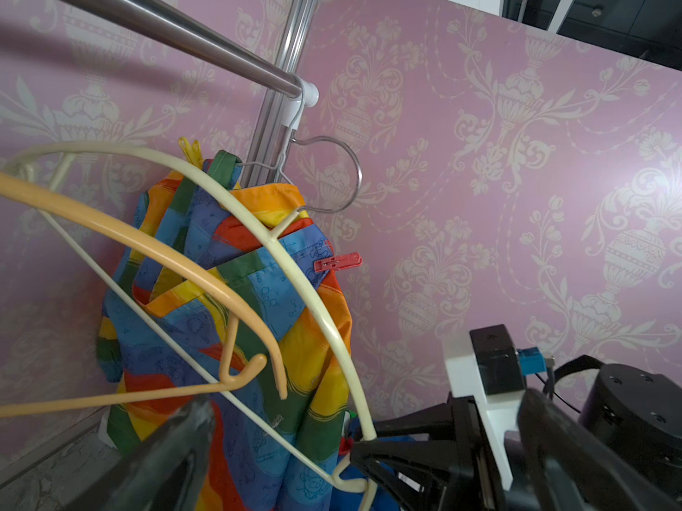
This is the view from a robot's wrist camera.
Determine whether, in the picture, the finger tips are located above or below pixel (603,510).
Above
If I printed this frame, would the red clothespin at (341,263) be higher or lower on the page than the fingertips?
Higher
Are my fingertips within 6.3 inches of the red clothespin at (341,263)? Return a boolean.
False
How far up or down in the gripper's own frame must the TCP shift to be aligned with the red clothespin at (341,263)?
Down 4.3 inches
